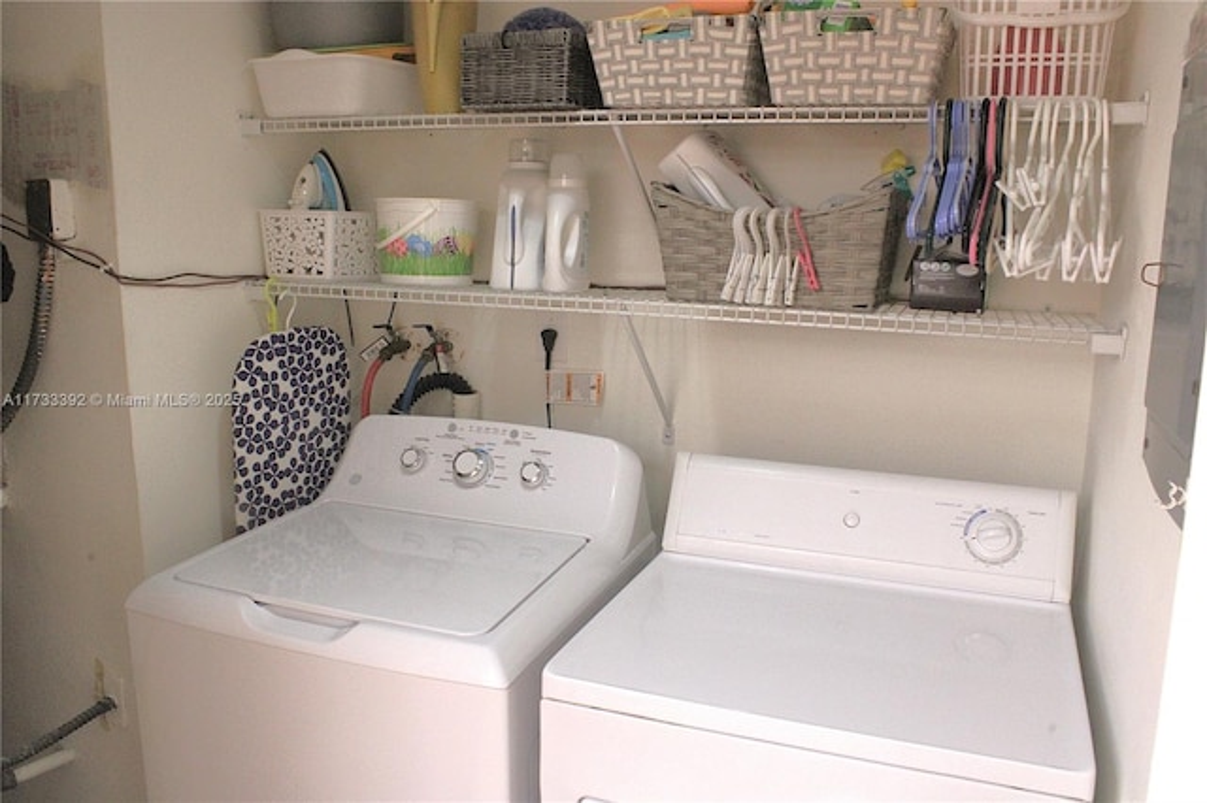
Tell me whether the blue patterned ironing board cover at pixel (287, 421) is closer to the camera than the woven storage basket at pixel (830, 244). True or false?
false

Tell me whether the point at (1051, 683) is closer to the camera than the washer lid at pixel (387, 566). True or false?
true

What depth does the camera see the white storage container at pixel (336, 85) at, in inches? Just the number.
94.6

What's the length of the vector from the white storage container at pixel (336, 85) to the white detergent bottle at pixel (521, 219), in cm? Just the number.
39.5

